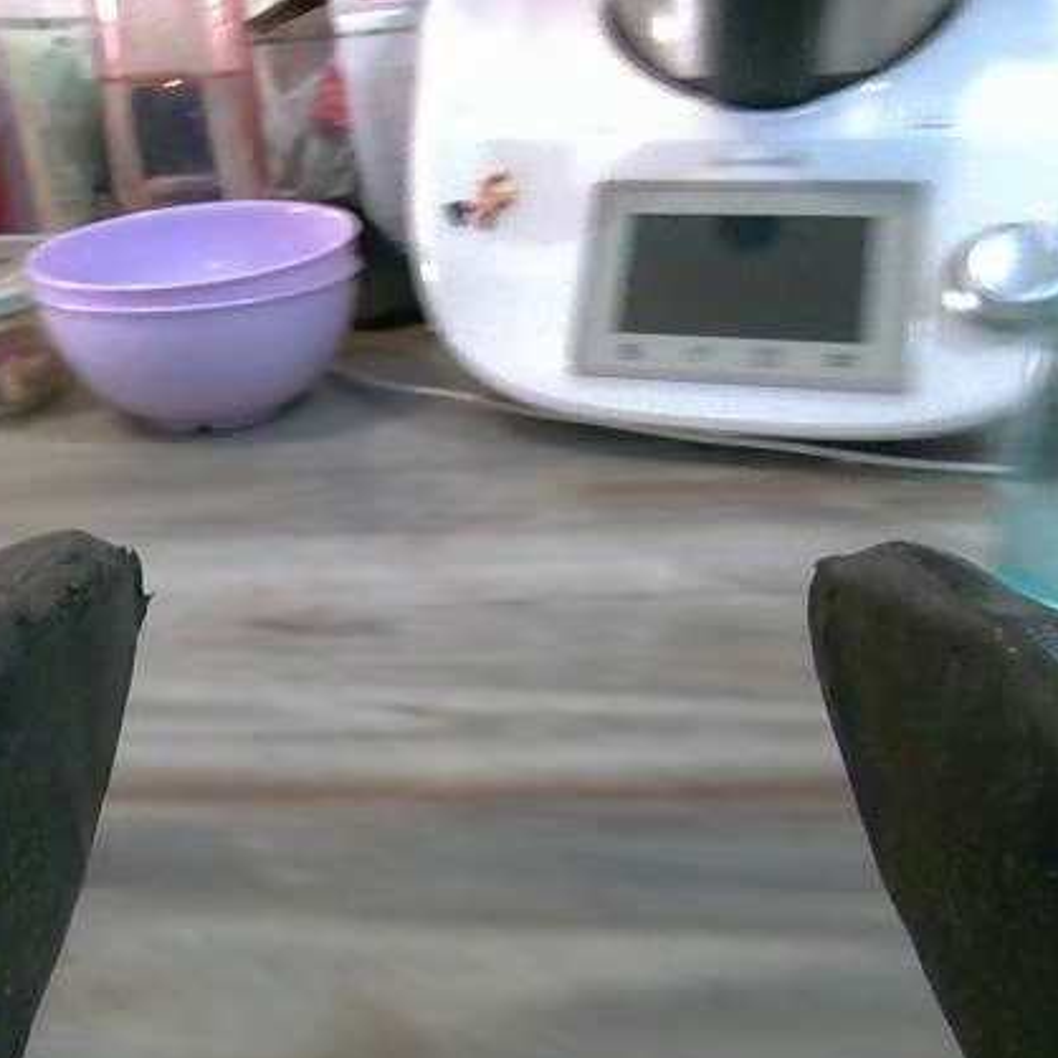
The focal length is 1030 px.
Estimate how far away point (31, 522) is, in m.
0.380
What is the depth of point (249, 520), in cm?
37.3
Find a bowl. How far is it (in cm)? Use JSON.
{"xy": [198, 254], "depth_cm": 50.1}
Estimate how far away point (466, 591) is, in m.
0.319
